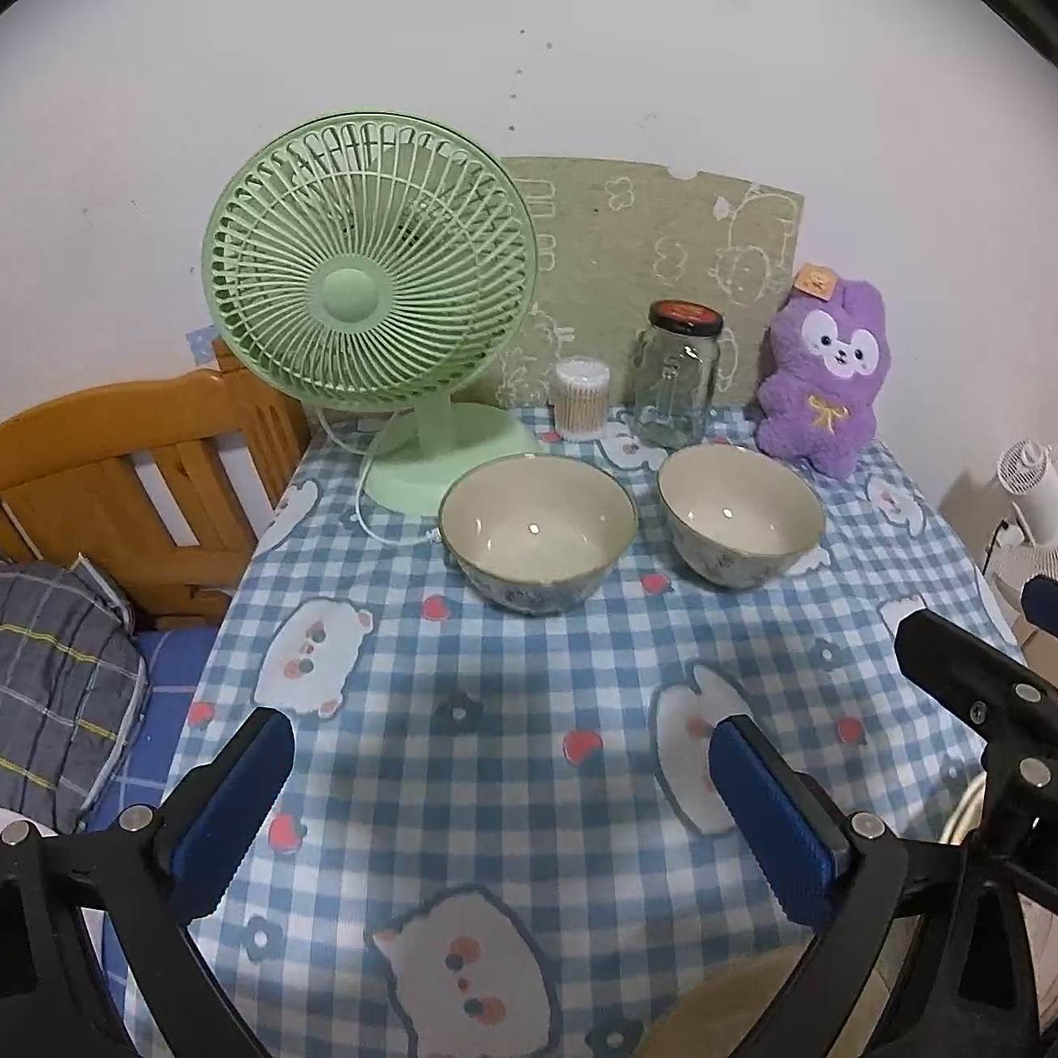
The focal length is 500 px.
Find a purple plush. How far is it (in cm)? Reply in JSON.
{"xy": [824, 375], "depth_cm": 39.3}
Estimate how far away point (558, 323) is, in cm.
47.5
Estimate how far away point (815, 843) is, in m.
0.061
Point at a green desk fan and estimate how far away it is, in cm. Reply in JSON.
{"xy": [372, 286], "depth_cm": 24.2}
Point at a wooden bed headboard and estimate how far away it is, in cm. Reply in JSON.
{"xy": [111, 481], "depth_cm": 57.1}
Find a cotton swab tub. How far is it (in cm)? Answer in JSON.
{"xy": [581, 398], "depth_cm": 45.3}
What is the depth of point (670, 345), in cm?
40.0
